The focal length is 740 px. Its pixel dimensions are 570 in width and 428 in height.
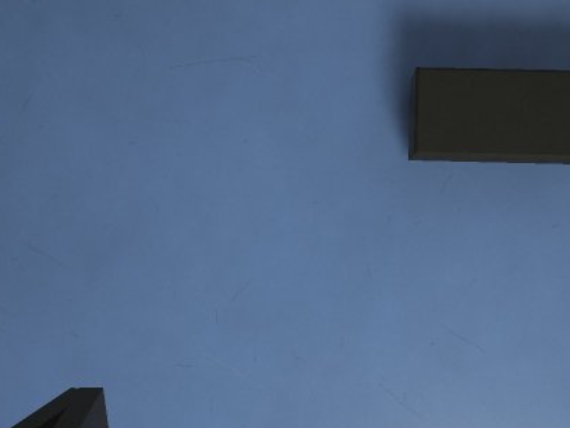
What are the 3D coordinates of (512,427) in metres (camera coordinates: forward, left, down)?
(0.291, -0.090, 0.085)

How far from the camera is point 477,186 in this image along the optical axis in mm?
292

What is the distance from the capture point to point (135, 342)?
305 millimetres

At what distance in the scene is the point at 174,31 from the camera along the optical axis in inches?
11.95

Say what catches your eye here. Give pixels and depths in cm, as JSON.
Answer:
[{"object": "block", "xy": [519, 116], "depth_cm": 26.3}]

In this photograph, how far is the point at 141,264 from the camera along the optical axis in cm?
30.5

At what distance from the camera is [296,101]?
0.30 meters

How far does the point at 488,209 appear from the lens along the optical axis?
0.957ft

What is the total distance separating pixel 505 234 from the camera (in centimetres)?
29.1

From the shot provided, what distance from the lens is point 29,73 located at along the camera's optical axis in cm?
30.9
